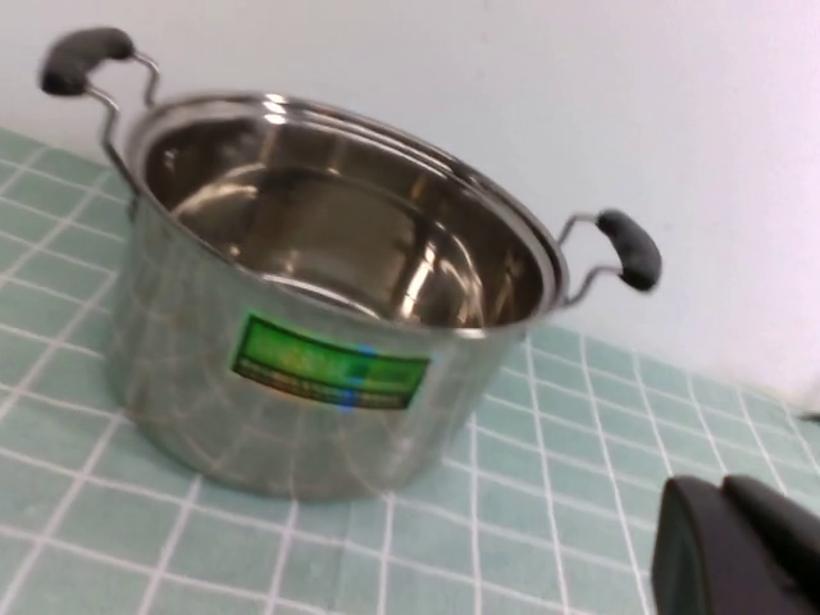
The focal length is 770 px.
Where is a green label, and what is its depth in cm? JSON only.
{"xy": [349, 377], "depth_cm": 33.7}
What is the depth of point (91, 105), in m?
0.59
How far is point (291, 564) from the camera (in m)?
0.36
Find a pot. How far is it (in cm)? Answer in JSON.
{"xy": [331, 285], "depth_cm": 53.4}
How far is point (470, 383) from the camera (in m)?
0.38
